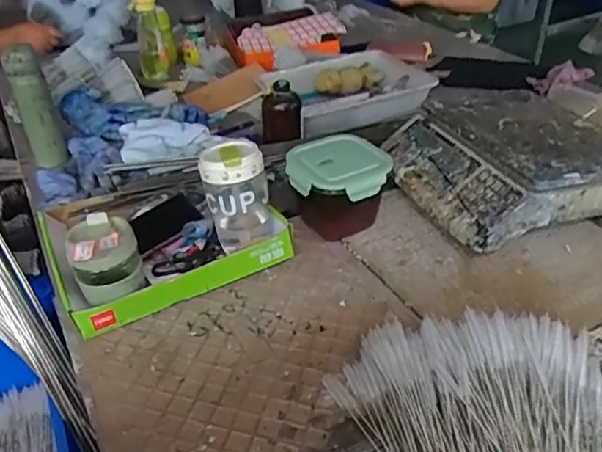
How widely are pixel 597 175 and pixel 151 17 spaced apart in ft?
3.947

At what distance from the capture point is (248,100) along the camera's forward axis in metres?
1.284

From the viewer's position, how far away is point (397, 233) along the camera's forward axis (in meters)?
0.856

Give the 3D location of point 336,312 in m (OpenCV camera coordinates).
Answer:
(0.045, 0.110, 0.725)

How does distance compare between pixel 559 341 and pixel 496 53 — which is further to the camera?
pixel 496 53

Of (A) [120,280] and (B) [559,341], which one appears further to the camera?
(A) [120,280]

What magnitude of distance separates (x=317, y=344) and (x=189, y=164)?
407mm

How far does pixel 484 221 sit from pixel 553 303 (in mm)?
136

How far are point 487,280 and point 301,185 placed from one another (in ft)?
0.909

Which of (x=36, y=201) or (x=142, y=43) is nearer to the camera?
(x=36, y=201)

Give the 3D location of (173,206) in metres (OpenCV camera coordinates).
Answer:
(-0.184, -0.028, 0.818)

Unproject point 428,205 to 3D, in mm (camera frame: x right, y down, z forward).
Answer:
(190, -31, 862)

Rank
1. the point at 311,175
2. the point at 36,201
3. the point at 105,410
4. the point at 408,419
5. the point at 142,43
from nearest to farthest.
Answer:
the point at 408,419 → the point at 105,410 → the point at 311,175 → the point at 36,201 → the point at 142,43

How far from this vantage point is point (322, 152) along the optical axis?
2.711ft

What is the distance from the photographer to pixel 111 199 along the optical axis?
861 mm

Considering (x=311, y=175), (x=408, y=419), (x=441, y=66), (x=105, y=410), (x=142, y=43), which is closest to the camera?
(x=408, y=419)

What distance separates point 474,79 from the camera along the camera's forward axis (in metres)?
1.390

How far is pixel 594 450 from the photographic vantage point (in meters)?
0.544

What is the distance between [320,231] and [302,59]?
2.126 feet

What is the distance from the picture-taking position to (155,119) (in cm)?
114.1

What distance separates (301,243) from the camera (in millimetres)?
845

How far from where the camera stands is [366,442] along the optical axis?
57.0cm

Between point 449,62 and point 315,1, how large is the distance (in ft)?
2.219
